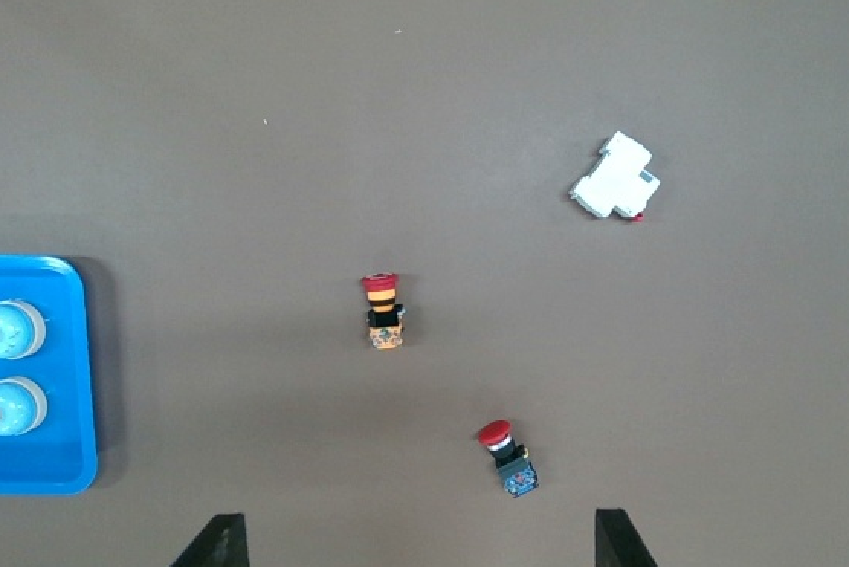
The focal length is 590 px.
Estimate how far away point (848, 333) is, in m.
0.641
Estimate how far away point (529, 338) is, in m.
0.647
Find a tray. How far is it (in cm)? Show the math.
Position in the image: (51, 460)
Edge pixels: (32, 255), (32, 494)
Apparent size = 494 − 255 = 239 px
True size ≈ 26.4 cm
Distance from the camera = focal length × true size / apparent size = 590 × 26.4 / 239 = 65.2 cm
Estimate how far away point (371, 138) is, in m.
0.620
